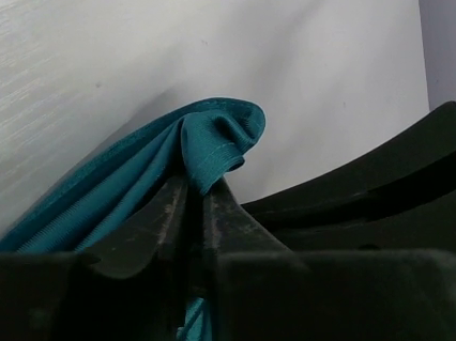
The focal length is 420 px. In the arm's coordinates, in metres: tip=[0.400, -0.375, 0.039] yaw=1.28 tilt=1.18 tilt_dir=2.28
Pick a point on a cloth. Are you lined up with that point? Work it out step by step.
Cloth: pixel (206, 137)
Spot straight below the gripper: (148, 174)
Gap right in the image ≈ -0.008 m, after correcting for the viewing angle (in raw pixels, the point is right of the landing spot)
Gap up in the image ≈ 0.015 m
Image right, in the arm's axes = (cos(yaw), sin(yaw)) = (cos(1.28), sin(1.28)) = (0.287, 0.958)
Image up, in the arm's axes = (-sin(yaw), cos(yaw)) = (-0.958, 0.287)
Move = gap right · image right + gap up · image up = -0.008 · (0.287, 0.958) + 0.015 · (-0.958, 0.287) = (-0.017, -0.003) m
Goal = tip + move = (0.400, -0.375) + (-0.017, -0.003) = (0.383, -0.378) m
Length of the move = √((-0.017)² + (-0.003)²) = 0.017 m
Lined up (within 0.02 m)? 0.017 < 0.02, so yes
